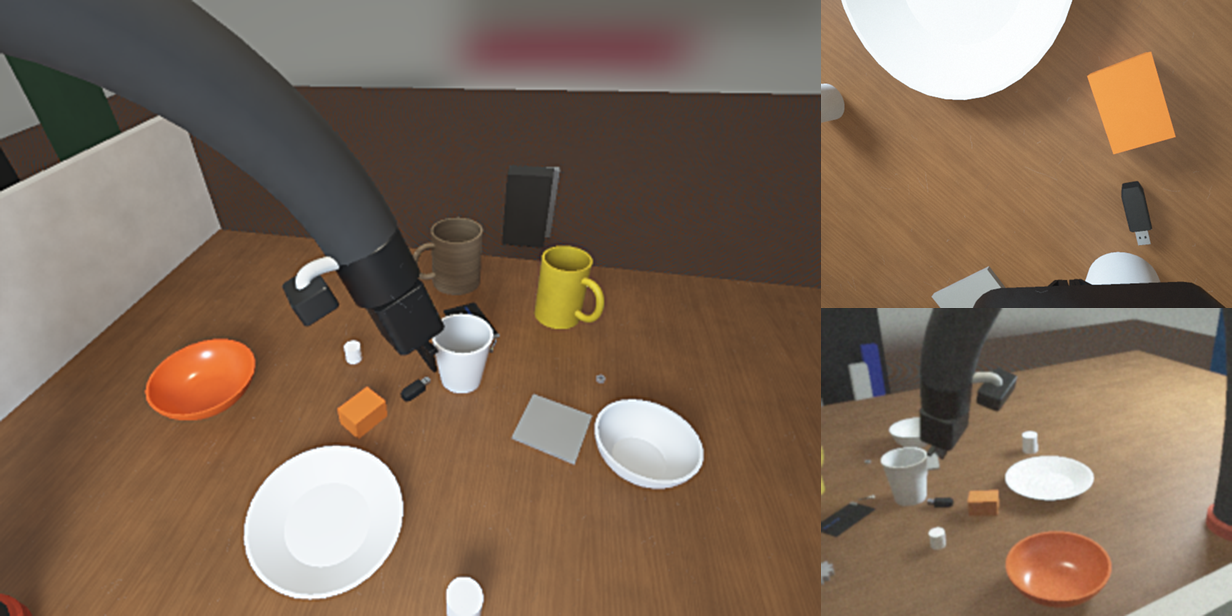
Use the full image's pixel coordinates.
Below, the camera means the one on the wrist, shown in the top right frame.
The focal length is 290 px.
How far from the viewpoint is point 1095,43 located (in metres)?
0.176

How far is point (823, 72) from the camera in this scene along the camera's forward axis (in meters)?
0.238

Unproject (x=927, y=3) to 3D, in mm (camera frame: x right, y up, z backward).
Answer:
(-64, 98, -193)

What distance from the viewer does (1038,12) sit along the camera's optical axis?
16.8 centimetres

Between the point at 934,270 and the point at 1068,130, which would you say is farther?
the point at 934,270

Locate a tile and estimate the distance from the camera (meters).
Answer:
(965, 295), 0.265 meters

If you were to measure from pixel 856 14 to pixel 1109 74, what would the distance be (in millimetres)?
165

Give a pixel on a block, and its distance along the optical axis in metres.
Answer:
(1132, 103), 0.155 metres

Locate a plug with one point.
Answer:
(1136, 210)

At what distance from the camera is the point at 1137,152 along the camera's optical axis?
190 millimetres

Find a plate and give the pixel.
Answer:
(957, 23)

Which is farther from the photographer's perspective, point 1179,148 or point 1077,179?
point 1077,179

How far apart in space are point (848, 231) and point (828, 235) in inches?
1.07

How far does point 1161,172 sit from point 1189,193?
2.2cm

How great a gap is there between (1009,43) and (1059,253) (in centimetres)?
15.7

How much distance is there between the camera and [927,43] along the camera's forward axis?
19.8 cm

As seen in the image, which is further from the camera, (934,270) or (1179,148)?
(934,270)

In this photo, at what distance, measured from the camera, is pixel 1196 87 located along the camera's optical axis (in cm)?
16.9

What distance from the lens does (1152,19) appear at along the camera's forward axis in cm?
16.4

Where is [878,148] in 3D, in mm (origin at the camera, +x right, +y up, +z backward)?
(-122, 4, -246)

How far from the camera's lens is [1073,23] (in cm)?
17.6
